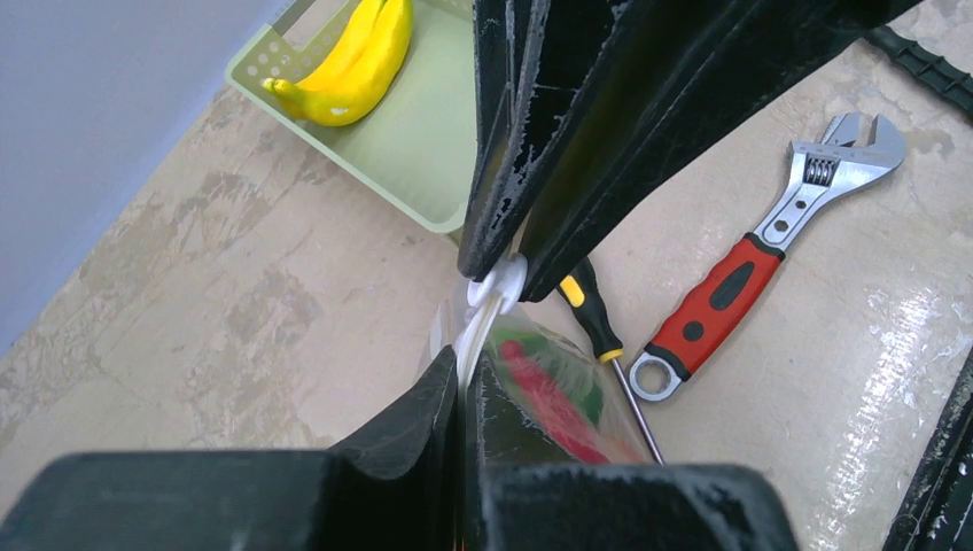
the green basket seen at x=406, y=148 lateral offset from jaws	2.8 inches to the left
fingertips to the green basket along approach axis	12.1 inches
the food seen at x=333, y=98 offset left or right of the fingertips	5.4 inches to the left
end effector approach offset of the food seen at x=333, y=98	13.2 inches
